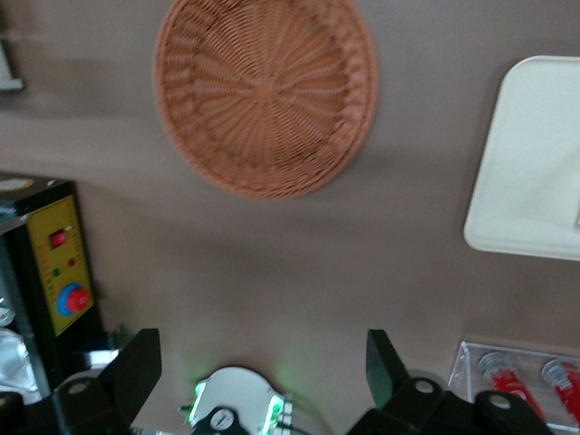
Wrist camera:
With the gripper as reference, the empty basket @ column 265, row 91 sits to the left.
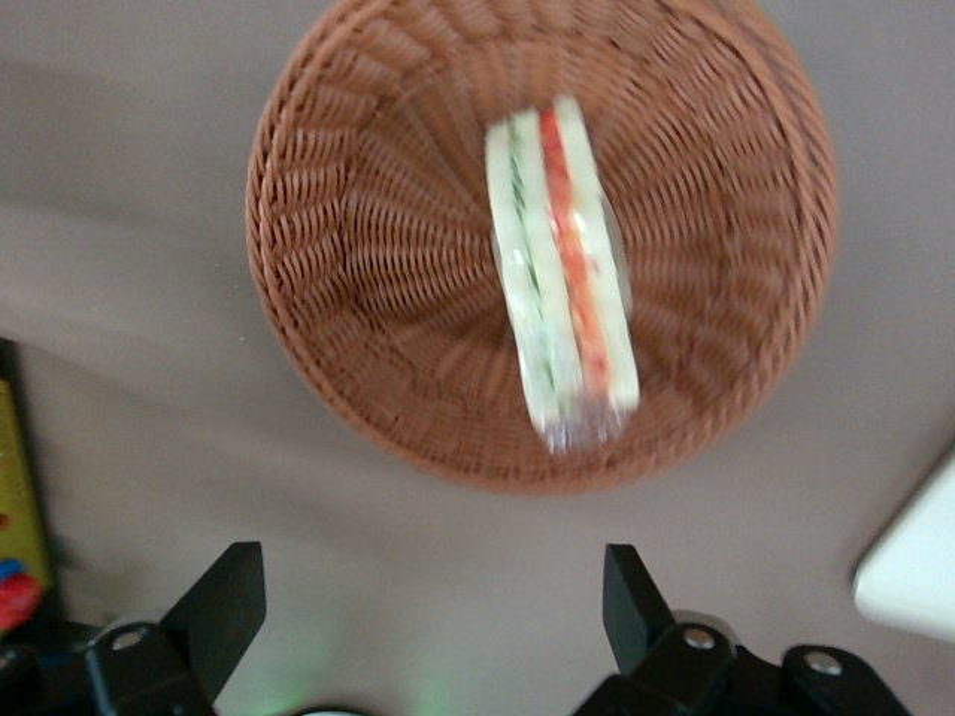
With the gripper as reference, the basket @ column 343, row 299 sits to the left.
